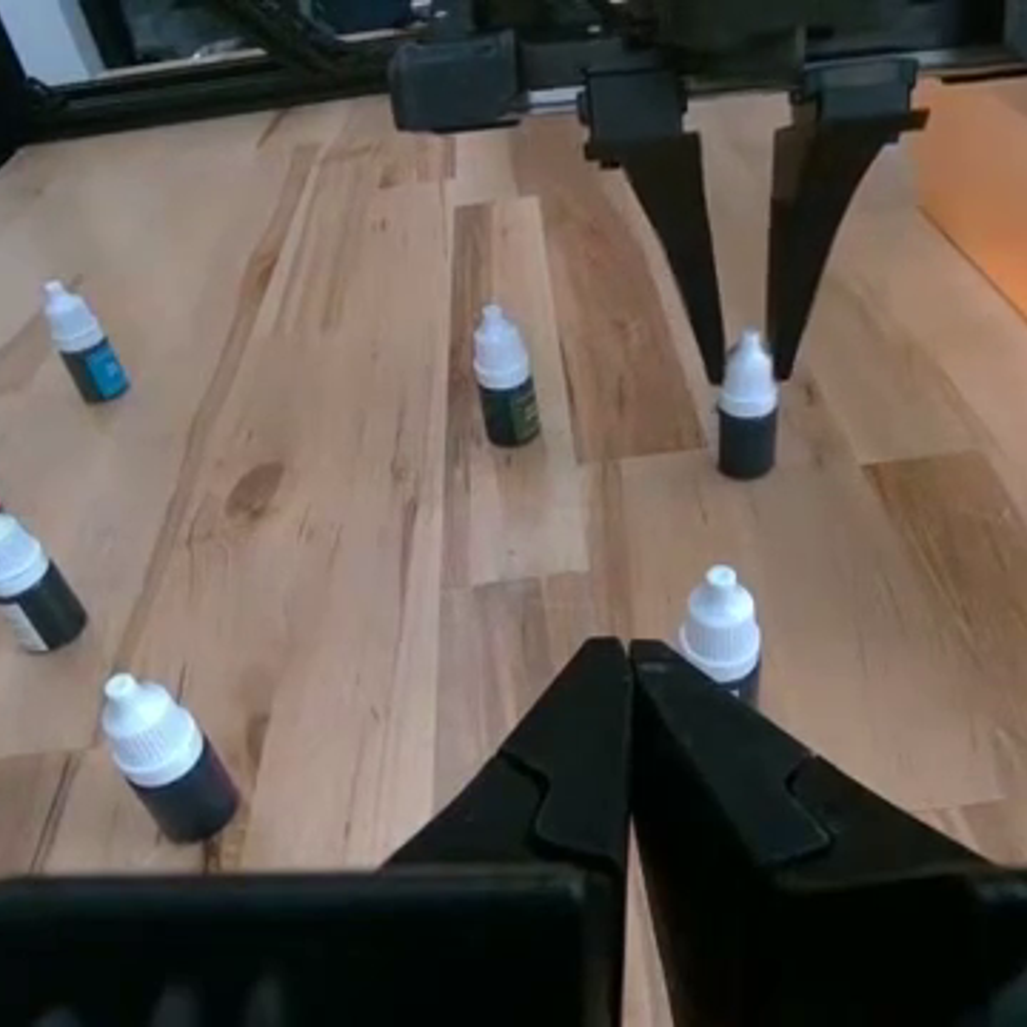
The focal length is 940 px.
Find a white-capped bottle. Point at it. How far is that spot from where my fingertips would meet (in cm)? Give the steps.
Where the fingertips would meet: at (626, 676), depth ≈ 10.9 cm
White-capped bottle: at (717, 640), depth ≈ 19.8 cm
Forward = object depth - fingertip depth = 19.8 - 10.9 = 8.9 cm
Right of the fingertips ≈ 2.8 cm
Down from the fingertips ≈ 0.7 cm
Straight-line distance = √(forward² + right² + down²) = √(8.9² + 2.8² + 0.7²) = 9.4 cm
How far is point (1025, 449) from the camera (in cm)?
28.5
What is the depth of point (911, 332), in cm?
34.2
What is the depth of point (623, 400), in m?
0.332
